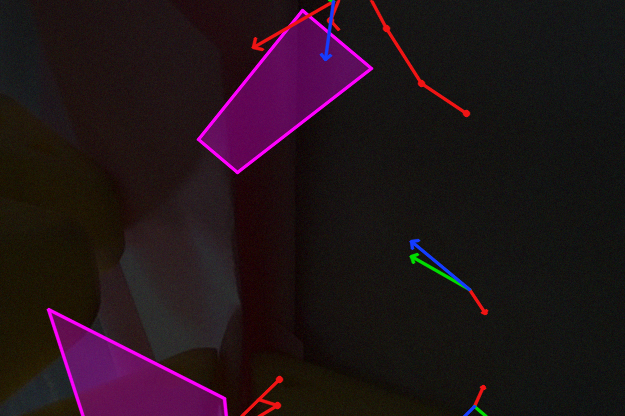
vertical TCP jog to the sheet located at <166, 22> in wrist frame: Up: 5.3 centimetres.
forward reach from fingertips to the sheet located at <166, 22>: 2.1 centimetres.
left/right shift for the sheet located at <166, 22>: Left: 1.2 centimetres.
